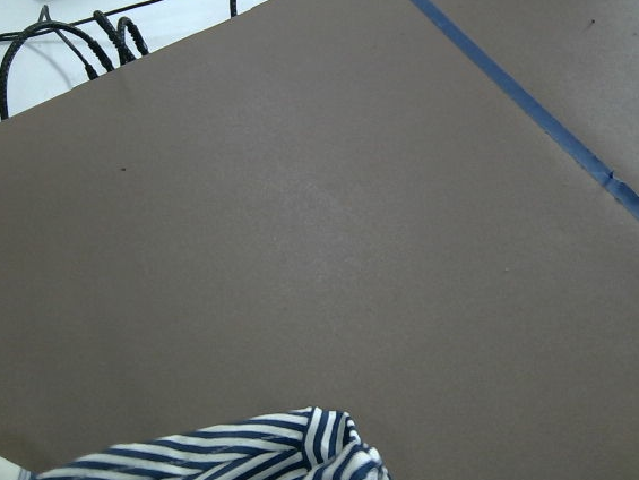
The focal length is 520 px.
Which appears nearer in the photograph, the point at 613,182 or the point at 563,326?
the point at 563,326

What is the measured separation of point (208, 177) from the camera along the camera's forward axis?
0.949 ft

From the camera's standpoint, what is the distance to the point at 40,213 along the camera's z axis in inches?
11.25

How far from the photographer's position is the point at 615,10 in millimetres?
327

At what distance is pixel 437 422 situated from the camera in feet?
0.717

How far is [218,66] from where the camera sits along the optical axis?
1.082 ft

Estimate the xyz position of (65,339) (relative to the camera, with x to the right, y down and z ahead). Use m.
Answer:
(-0.121, 0.047, 0.249)

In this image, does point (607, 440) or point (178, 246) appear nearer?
point (607, 440)

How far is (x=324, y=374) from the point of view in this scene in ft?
0.760

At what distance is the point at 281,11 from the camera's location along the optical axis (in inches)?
13.79

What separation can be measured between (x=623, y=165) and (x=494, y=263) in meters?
0.091

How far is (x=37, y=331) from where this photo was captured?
0.825ft

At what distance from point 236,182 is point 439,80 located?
5.28 inches

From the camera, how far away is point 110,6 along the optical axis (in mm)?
522

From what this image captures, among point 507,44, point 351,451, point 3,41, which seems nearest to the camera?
point 351,451

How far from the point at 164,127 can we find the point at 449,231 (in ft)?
0.574

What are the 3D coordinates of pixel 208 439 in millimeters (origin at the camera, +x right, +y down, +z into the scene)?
(-46, 83, 216)

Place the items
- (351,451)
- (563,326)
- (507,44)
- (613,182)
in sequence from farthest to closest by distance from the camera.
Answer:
(507,44) > (613,182) > (563,326) > (351,451)

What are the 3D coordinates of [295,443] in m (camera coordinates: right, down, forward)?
(-0.010, 0.082, 0.211)

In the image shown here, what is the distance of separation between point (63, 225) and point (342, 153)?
156mm

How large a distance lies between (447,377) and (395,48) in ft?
0.671

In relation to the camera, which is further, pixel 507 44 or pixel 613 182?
pixel 507 44

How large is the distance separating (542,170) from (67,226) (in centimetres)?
25.4
